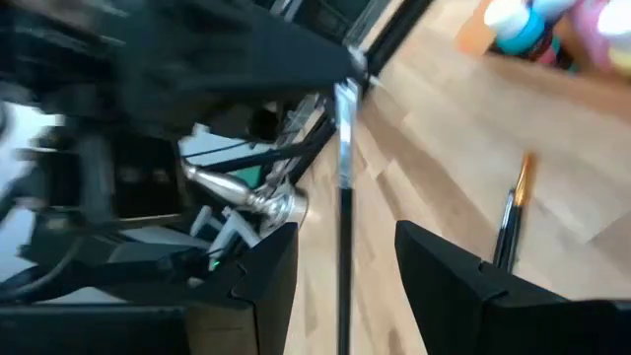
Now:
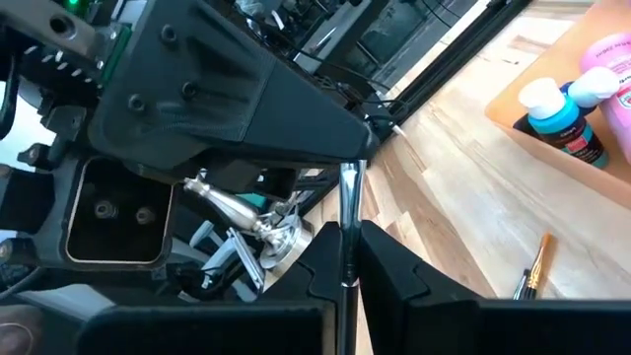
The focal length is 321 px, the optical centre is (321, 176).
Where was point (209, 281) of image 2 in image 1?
[215, 263]
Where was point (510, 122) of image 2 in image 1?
[481, 49]
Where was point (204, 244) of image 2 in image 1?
[205, 231]
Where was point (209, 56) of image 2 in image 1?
moved
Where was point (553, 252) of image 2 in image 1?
[535, 168]
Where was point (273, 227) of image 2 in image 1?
[267, 198]
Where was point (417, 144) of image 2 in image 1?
[395, 91]
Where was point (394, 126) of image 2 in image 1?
[371, 77]
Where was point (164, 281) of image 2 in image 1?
[171, 271]
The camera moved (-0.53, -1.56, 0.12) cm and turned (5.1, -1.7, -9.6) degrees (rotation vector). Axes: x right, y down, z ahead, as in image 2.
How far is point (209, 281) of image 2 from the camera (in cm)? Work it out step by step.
Match in image 1: (215, 263)
Lens distortion: small
Corrected for the turn = (215, 263) rotated by (-5.1, 1.7, 9.6) degrees = (207, 275)
Parallax in y = 275 - 281 = -6 px, too small to triangulate
Estimated depth ≈ 85.9 cm
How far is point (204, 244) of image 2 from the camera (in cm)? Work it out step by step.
Match in image 1: (205, 231)
Lens distortion: small
Corrected for the turn = (205, 231) rotated by (-5.1, 1.7, 9.6) degrees = (204, 240)
Parallax in y = 240 - 244 = -4 px, too small to triangulate
Estimated depth ≈ 178.0 cm
